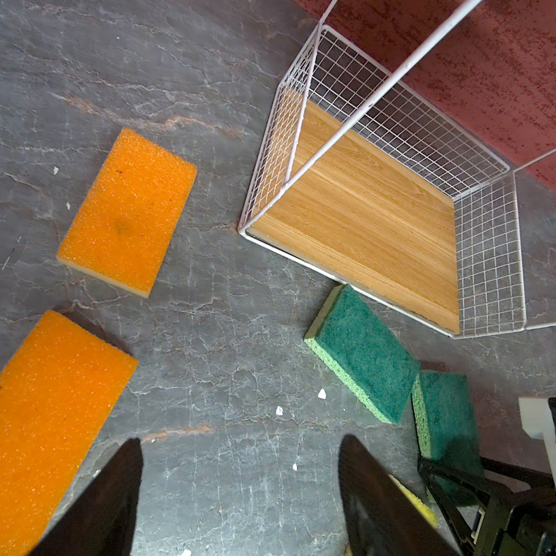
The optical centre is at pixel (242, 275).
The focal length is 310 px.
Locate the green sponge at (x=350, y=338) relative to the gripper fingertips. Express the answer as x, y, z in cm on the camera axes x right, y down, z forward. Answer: (10.6, 0.5, 20.4)
